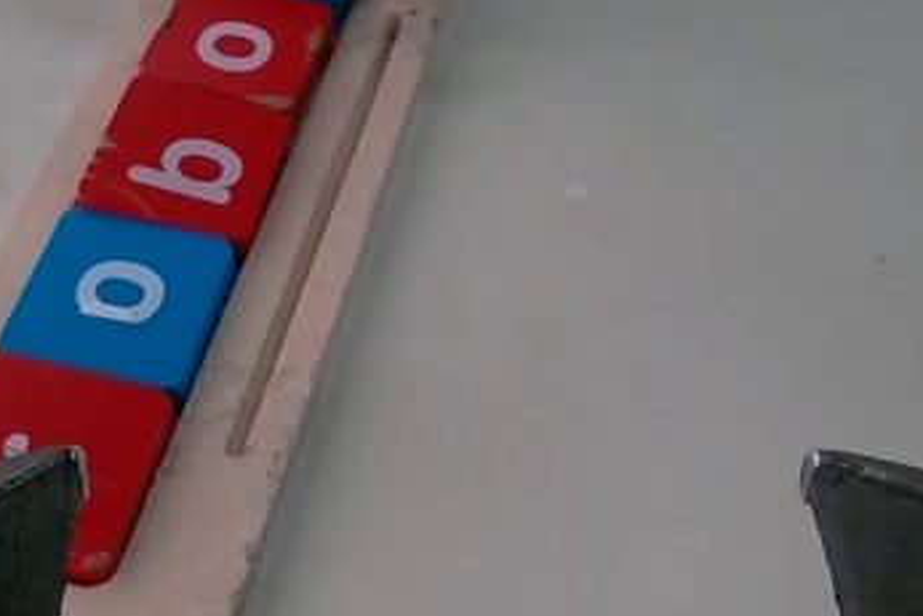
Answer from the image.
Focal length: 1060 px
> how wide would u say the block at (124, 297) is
3.3 cm
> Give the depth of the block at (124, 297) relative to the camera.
17.9 cm
